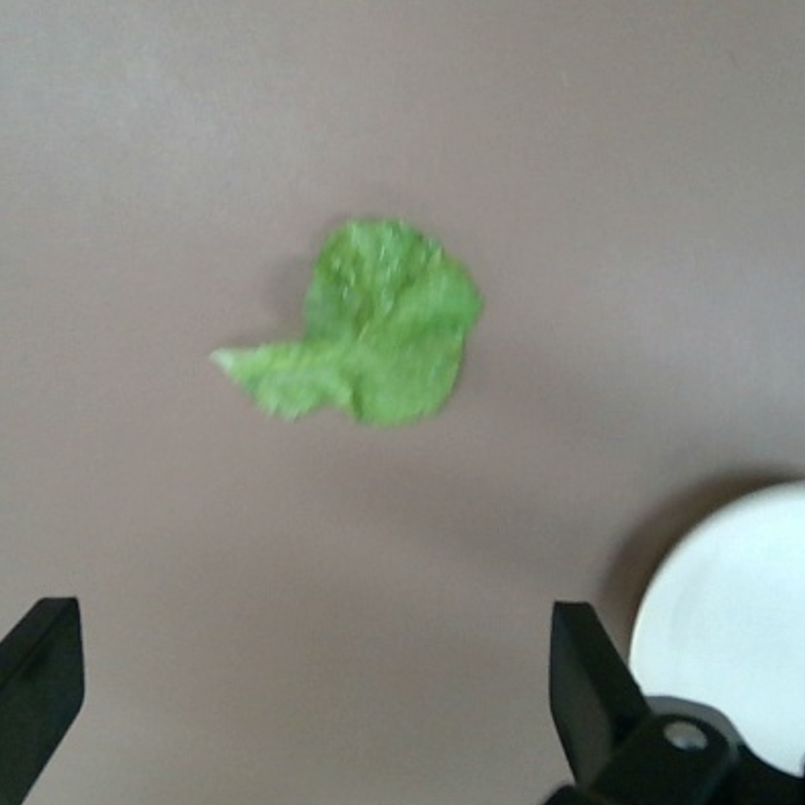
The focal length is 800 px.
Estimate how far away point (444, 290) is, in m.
0.497
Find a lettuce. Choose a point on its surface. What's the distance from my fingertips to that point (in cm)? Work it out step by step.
Where the fingertips would meet: pixel (315, 646), depth ≈ 16.4 cm
Lettuce: pixel (374, 329), depth ≈ 49.9 cm
Ahead = object depth - fingertip depth = 49.9 - 16.4 = 33.5 cm
Right of the fingertips ≈ 1.6 cm
Down from the fingertips ≈ -7.2 cm
Distance = sqrt(ahead^2 + right^2 + down^2) = sqrt(33.5^2 + 1.6^2 + (-7.2)^2) = 34.3 cm
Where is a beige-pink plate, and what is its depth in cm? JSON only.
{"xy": [795, 619], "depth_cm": 53.0}
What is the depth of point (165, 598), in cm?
52.9
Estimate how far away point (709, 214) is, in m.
0.502
